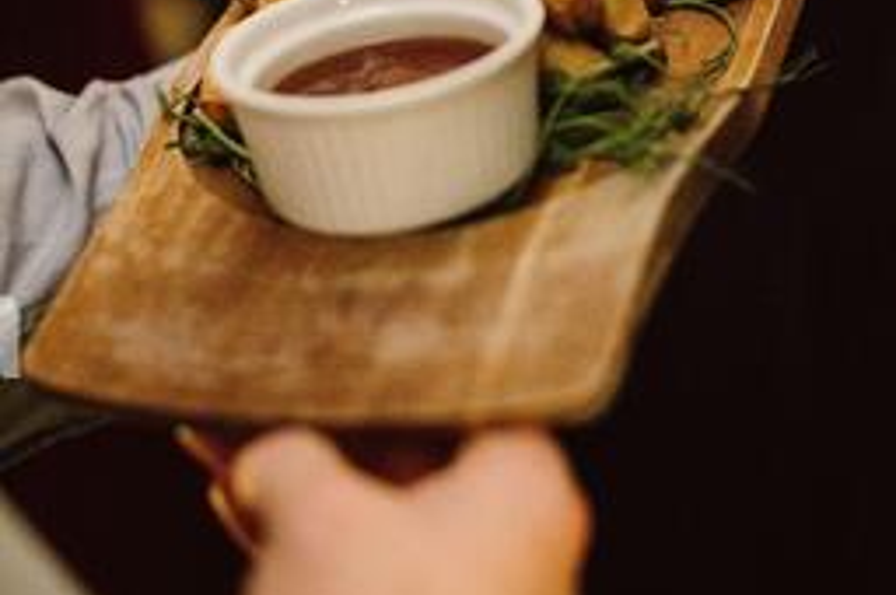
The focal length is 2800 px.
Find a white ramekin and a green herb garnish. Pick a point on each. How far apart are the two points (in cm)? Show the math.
White ramekin: pixel (397, 124), depth ≈ 74.2 cm
Green herb garnish: pixel (204, 138), depth ≈ 80.0 cm
Offset in the image plane ≈ 5.8 cm
Depth offset = 80.0 − 74.2 = 5.8 cm
Total distance = √(offset in the image plane² + depth offset²) = √(5.8² + 5.8²) = 8.2 cm
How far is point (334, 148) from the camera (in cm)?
74.1
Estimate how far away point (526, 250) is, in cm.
72.9
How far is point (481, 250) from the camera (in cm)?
73.5
